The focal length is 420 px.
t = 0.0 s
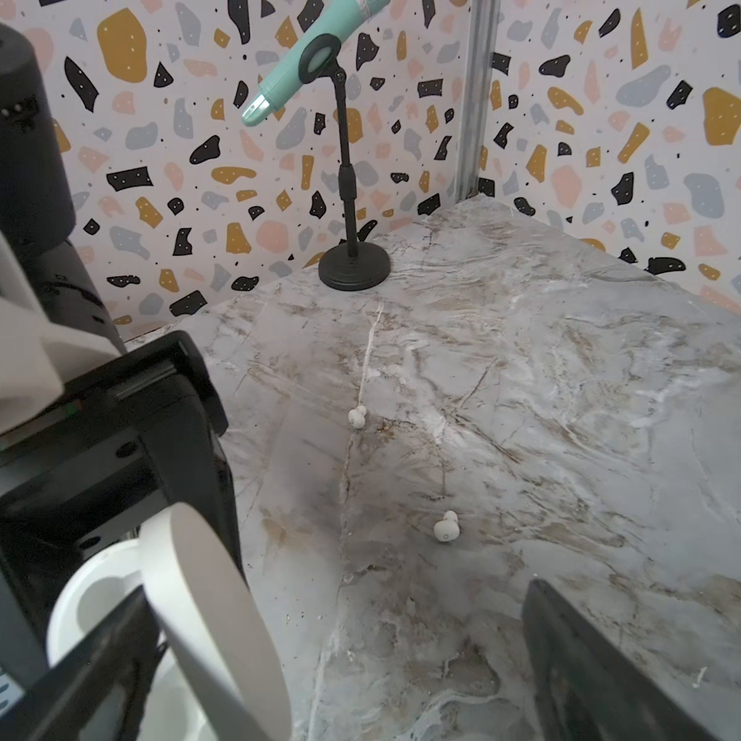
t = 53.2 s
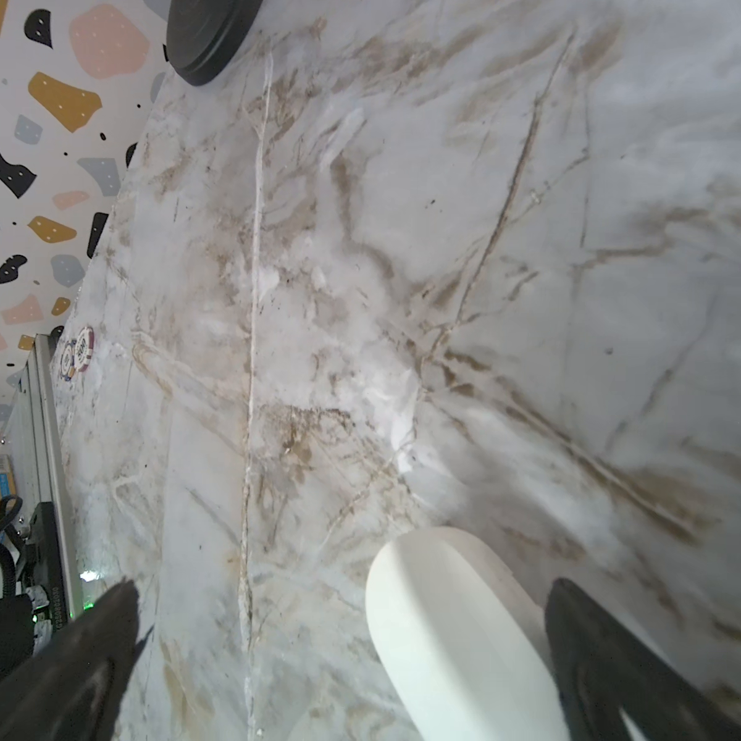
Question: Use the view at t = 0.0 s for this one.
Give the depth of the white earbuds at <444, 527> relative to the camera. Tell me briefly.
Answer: Approximately 14.0 inches.

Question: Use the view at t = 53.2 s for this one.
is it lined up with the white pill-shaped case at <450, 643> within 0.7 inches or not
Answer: no

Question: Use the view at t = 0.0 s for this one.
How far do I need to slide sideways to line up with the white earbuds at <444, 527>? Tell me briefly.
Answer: 3.4 inches right, approximately.

